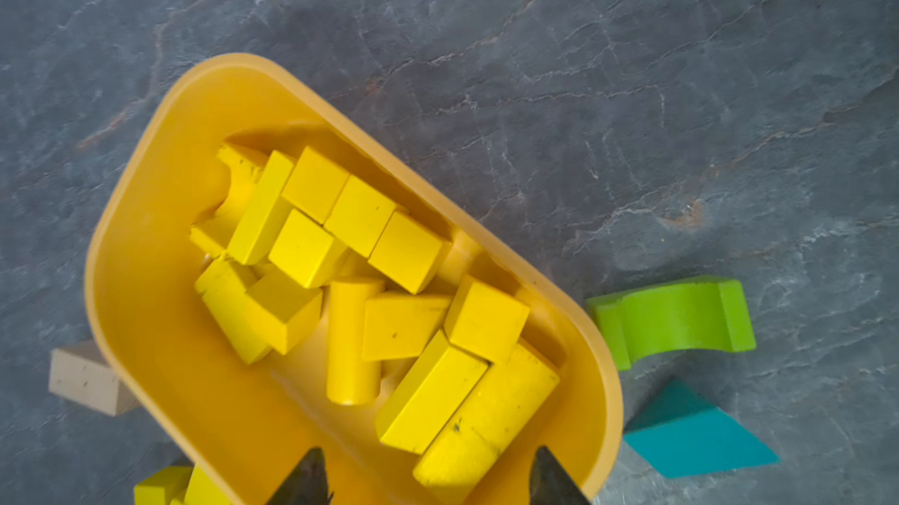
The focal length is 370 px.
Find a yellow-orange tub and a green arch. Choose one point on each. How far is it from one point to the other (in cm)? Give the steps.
Yellow-orange tub: pixel (119, 225), depth ≈ 19.3 cm
Green arch: pixel (672, 320), depth ≈ 17.5 cm
Difference in the image plane ≈ 27.7 cm
Depth difference = 19.3 − 17.5 = 1.8 cm
Straight-line distance = √(difference in the image plane² + depth difference²) = √(27.7² + 1.8²) = 27.8 cm
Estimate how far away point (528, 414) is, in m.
0.187
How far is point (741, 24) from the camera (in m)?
0.177
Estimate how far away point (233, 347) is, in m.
0.235
